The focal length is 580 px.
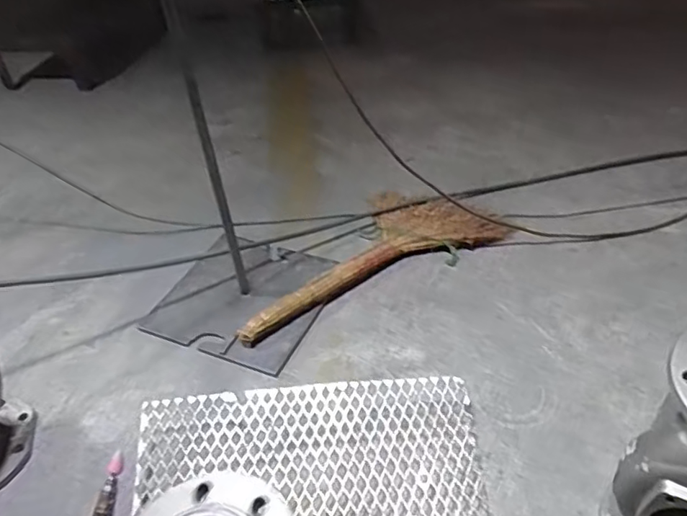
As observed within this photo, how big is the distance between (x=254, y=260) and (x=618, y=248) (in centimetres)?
82.0

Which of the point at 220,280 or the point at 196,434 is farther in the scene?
the point at 220,280

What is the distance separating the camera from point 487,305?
119.8cm

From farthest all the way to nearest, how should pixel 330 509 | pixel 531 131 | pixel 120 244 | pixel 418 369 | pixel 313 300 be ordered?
pixel 531 131 → pixel 120 244 → pixel 313 300 → pixel 418 369 → pixel 330 509

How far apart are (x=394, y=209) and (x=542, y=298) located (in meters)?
0.417

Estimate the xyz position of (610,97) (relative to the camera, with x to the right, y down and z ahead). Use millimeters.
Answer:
(934, -561, 2014)

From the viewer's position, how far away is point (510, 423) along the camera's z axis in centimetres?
100.0

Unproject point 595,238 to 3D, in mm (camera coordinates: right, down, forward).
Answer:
(582, -46, 1327)

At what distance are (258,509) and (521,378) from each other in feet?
2.249

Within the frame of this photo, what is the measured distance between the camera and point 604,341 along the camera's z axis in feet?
3.645

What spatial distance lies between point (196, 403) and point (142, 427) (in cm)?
9.2

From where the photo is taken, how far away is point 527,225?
136.9 centimetres

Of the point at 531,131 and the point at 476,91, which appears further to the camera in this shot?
the point at 476,91

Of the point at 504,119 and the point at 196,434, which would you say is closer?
the point at 196,434

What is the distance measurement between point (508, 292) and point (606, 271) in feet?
0.732

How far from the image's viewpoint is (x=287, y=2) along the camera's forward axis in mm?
1975

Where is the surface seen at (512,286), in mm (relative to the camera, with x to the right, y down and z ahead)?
(363, 61, 1236)

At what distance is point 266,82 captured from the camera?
177.1 cm

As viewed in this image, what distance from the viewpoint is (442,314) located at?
1193 mm

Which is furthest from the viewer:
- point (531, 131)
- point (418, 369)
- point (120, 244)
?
point (531, 131)

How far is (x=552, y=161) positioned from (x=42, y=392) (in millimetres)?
1336

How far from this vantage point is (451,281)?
125.9 cm

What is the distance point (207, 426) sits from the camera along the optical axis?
959mm
